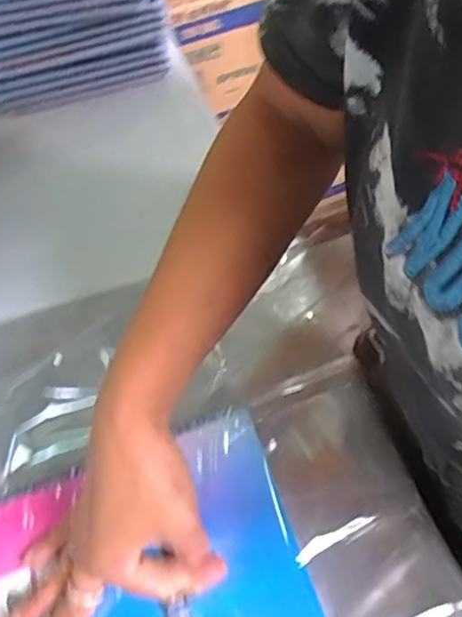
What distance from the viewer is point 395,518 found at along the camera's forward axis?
1.345 feet

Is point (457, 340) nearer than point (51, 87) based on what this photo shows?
Yes

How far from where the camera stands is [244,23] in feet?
2.85

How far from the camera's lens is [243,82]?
923 millimetres

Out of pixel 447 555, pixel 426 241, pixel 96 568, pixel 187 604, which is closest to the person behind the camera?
pixel 426 241

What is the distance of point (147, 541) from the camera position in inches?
12.41

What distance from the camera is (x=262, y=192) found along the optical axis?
0.32 metres

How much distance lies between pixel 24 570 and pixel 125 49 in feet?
1.64

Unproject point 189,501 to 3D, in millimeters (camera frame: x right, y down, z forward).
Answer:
(-22, 101, 316)

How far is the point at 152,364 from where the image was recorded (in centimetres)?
30.9

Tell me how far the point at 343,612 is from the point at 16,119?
57.5cm

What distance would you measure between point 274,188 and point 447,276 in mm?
132

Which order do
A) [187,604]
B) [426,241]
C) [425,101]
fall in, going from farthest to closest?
[187,604]
[426,241]
[425,101]

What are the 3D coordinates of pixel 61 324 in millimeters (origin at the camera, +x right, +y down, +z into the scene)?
(-151, 12, 517)

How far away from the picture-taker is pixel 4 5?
1.725 feet

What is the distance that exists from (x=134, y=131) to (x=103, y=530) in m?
0.46

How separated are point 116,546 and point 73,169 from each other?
0.43m

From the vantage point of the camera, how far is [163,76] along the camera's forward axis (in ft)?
2.11

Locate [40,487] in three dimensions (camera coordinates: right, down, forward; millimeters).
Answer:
(-127, 117, 399)

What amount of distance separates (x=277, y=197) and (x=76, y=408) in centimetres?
19.4

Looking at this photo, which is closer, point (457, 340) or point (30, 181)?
point (457, 340)

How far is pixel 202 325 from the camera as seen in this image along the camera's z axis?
319 mm
